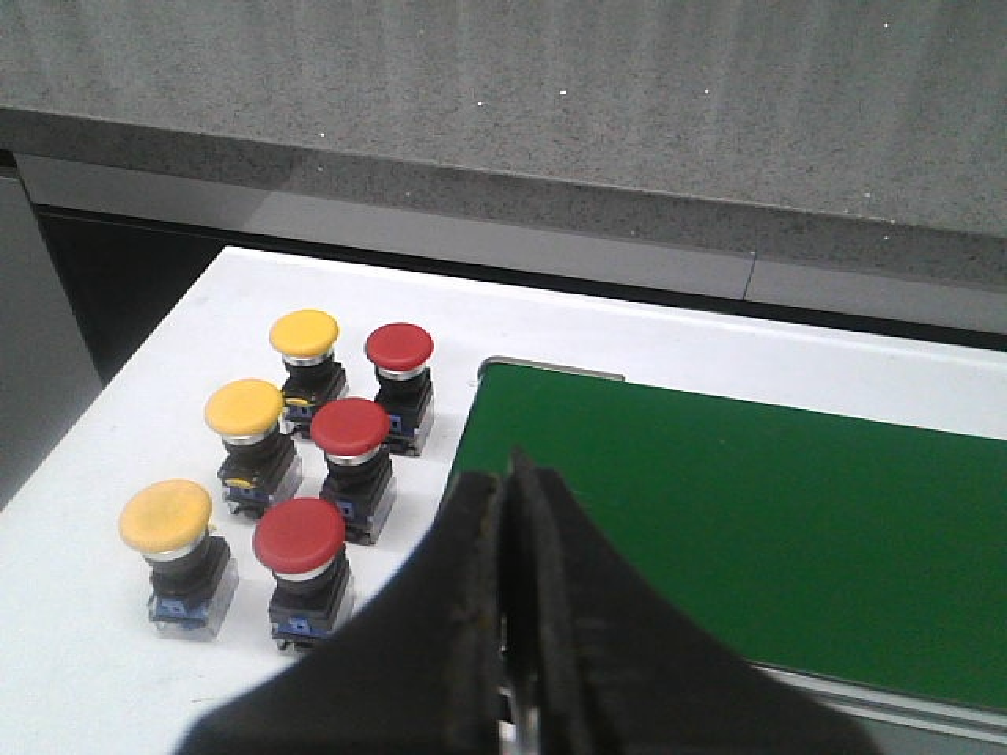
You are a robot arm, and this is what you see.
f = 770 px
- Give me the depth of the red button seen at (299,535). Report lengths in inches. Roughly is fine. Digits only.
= 13
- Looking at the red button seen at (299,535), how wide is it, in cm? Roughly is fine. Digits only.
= 4
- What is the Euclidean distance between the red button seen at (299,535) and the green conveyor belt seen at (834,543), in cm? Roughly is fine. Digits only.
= 24
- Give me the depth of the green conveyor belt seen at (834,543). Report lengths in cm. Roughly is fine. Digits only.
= 34
